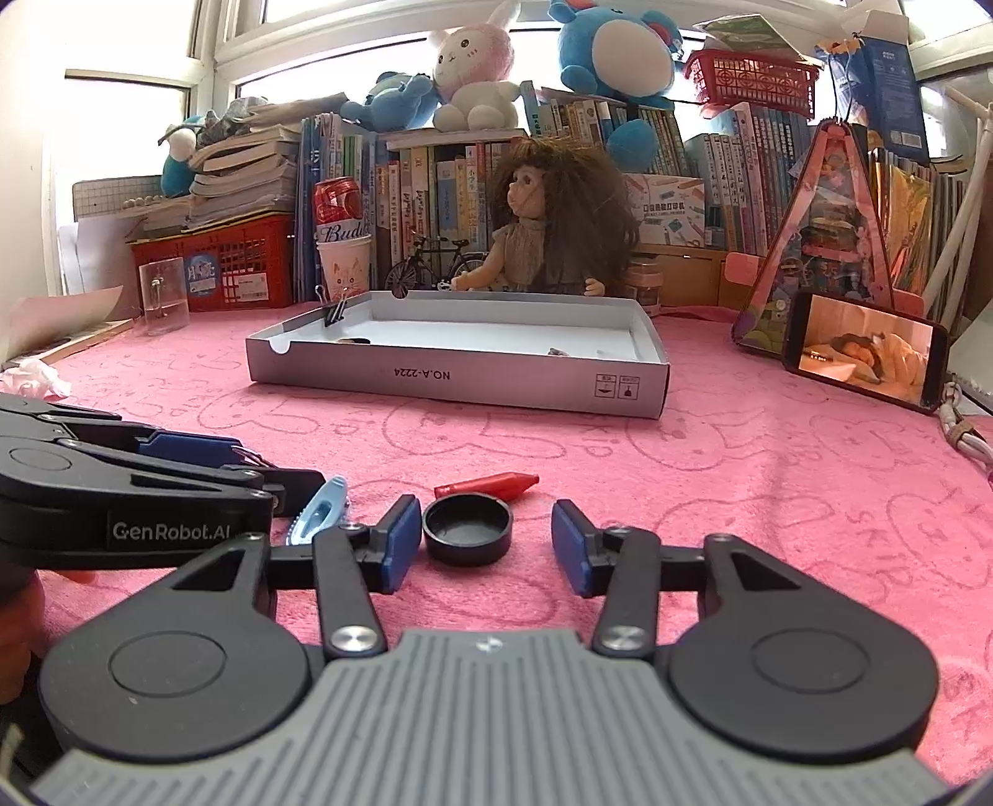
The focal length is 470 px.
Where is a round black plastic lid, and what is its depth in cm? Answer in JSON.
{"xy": [467, 527], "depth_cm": 15.9}
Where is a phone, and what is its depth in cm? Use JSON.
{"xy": [874, 351], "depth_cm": 30.6}
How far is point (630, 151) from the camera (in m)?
0.550
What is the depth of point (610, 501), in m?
0.197
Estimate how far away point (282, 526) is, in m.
0.174
